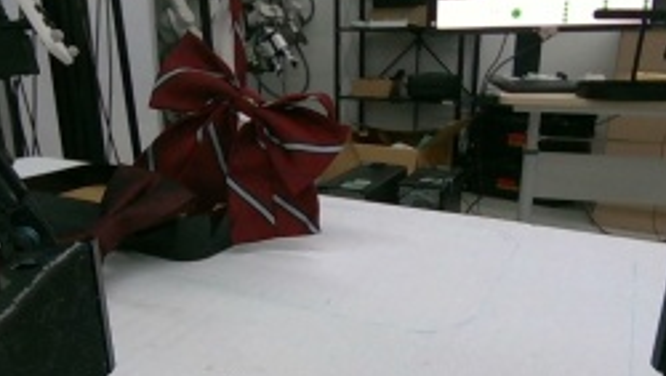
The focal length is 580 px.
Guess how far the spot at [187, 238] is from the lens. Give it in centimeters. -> 36.3 cm
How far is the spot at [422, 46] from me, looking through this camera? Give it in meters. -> 3.382 m
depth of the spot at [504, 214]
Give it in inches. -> 104.5 in
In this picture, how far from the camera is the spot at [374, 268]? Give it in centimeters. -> 35.9 cm
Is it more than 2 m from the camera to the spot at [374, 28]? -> yes
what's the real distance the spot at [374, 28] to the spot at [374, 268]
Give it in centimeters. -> 297.0 cm
